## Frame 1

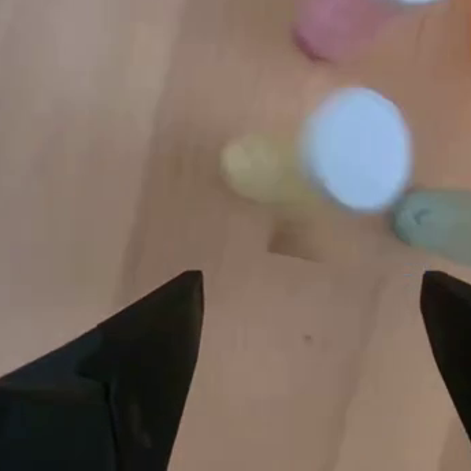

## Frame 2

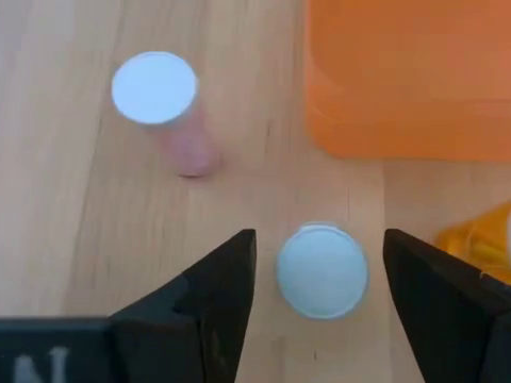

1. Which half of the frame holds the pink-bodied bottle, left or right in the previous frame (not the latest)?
right
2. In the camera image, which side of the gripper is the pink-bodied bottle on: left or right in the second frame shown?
left
